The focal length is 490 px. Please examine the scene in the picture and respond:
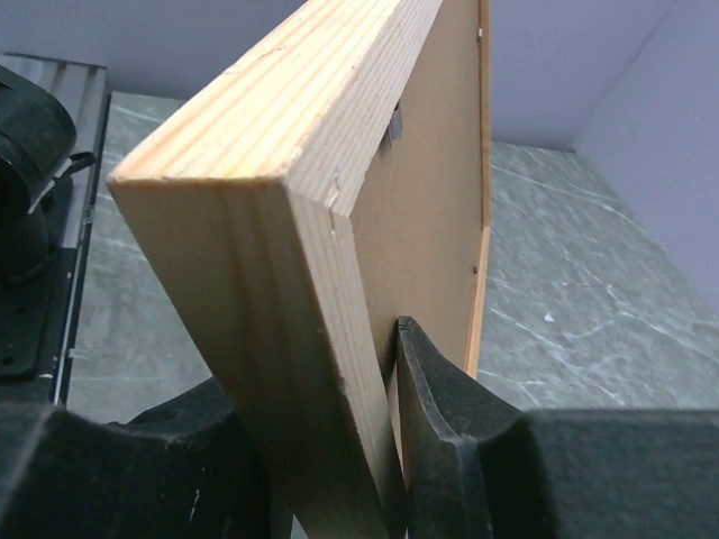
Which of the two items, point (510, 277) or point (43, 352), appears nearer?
point (43, 352)

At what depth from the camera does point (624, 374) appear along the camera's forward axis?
48.7 centimetres

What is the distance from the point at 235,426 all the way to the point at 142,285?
35.9cm

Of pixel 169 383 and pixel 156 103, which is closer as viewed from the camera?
pixel 169 383

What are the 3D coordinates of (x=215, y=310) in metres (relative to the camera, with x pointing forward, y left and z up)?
(0.063, 0.019, -0.005)

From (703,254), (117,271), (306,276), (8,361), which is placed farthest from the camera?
(703,254)

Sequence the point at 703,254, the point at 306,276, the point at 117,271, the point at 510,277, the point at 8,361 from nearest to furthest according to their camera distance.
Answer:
the point at 306,276 < the point at 8,361 < the point at 117,271 < the point at 510,277 < the point at 703,254

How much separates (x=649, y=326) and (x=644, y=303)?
0.111 ft

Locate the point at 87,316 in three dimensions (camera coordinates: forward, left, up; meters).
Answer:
(0.365, 0.202, -0.034)

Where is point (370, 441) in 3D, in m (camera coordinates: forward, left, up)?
(0.086, -0.002, -0.030)

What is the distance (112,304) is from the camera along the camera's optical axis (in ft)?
1.236

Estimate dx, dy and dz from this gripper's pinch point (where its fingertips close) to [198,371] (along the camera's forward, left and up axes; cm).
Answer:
(21.2, 11.7, -5.7)

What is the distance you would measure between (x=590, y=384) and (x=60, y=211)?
501mm

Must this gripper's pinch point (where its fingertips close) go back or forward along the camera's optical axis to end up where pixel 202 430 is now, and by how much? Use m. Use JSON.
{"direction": "back", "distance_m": 0.085}

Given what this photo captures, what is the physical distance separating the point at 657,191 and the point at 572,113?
18.7cm

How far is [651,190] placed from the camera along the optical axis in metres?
0.697

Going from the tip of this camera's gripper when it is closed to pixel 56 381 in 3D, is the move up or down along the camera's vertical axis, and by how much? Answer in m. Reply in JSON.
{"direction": "down", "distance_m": 0.056}

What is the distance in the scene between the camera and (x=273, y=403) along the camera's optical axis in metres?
0.075

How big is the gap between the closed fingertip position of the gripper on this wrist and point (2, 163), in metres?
0.235

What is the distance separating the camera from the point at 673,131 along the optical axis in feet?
2.177

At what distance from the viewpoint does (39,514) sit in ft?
0.113

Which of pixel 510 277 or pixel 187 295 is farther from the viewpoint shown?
pixel 510 277

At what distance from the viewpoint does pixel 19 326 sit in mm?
334

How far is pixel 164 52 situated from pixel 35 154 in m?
0.340

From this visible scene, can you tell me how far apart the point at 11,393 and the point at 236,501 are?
0.321 meters

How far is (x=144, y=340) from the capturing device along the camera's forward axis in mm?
364

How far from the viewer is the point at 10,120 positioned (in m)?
0.276
